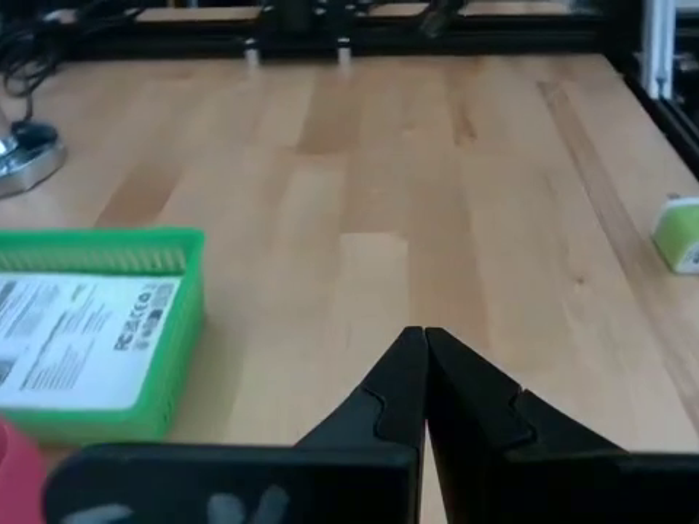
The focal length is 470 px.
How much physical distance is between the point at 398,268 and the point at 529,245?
0.094m

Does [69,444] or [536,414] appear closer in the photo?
[536,414]

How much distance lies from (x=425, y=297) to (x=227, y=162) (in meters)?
0.222

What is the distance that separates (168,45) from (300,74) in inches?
6.74

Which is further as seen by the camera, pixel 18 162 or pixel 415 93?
pixel 415 93

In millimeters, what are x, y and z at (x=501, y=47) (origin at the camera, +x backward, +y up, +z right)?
(-542, 249, 177)

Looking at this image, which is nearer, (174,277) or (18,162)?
(174,277)

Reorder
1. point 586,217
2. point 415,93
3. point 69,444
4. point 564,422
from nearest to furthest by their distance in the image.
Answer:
point 564,422 < point 69,444 < point 586,217 < point 415,93

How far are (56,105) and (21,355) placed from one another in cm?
36.3

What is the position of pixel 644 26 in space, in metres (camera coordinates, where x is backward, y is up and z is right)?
(-0.486, 0.249, 0.312)

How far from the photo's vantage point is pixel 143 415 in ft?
0.644

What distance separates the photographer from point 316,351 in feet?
0.892

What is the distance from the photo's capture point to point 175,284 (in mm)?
269

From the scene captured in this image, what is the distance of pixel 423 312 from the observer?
28.7cm

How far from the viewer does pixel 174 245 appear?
0.883ft

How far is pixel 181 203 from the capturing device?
0.376m

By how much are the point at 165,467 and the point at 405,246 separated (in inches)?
11.75

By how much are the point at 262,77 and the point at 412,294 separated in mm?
349

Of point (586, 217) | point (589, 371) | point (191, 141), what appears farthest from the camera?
point (191, 141)

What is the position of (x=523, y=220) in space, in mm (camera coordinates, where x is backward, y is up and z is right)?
(-341, 30, 128)

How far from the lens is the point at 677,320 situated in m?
0.273

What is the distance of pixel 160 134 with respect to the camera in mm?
450

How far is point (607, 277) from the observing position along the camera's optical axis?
300mm
